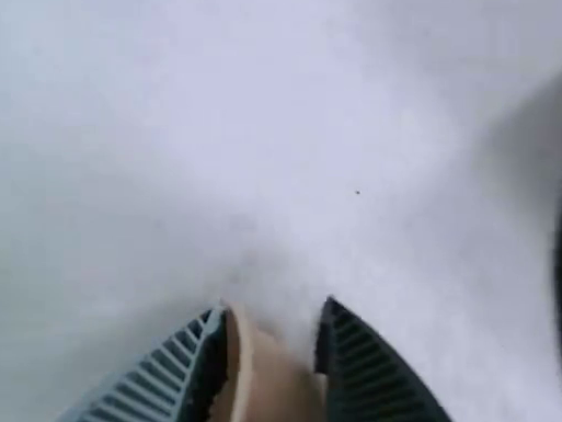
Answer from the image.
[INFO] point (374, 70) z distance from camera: 5 inches
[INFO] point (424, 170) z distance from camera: 5 inches
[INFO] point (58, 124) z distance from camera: 5 inches
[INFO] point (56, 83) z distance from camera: 5 inches
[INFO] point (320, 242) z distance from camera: 5 inches
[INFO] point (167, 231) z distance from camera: 5 inches
